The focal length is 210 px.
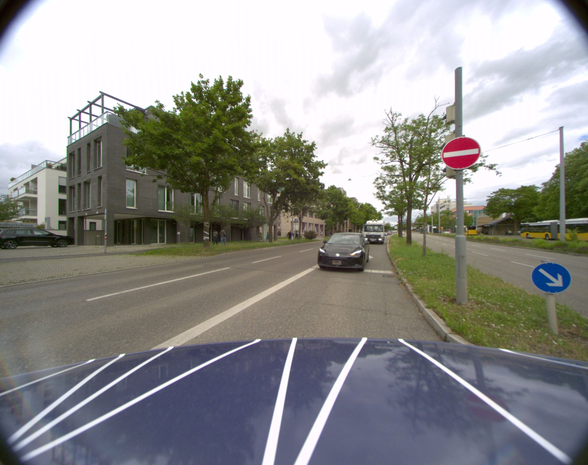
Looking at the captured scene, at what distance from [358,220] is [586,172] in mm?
42889

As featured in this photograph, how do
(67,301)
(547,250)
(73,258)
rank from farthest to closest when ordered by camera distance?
(547,250) > (73,258) > (67,301)

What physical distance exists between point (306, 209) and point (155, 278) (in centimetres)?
2229

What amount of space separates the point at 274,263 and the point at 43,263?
11.2m

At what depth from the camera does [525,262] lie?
11.9m

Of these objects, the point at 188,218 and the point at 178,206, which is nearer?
the point at 188,218

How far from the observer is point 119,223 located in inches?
982

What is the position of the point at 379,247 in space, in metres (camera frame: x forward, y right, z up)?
(22.10, 9.07, -1.39)

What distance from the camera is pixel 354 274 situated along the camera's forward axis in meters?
8.60

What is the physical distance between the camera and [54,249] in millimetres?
16917

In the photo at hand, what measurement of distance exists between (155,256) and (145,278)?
6.41 meters

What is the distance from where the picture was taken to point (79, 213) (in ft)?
66.2

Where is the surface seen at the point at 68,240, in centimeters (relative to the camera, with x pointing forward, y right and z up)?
(1795, -1970, -47)

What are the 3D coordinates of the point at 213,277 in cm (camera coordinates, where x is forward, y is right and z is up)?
(738, -292, -152)

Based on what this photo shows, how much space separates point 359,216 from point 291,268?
59.2m

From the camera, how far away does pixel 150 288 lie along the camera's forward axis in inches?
230

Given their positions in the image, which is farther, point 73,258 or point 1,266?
point 73,258

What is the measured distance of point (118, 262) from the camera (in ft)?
33.8

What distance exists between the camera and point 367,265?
10579 mm

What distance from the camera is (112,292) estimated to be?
18.1 feet

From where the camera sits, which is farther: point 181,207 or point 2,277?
point 181,207

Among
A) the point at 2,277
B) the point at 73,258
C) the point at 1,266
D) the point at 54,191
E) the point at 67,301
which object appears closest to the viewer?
the point at 67,301

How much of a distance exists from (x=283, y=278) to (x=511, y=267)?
1170cm
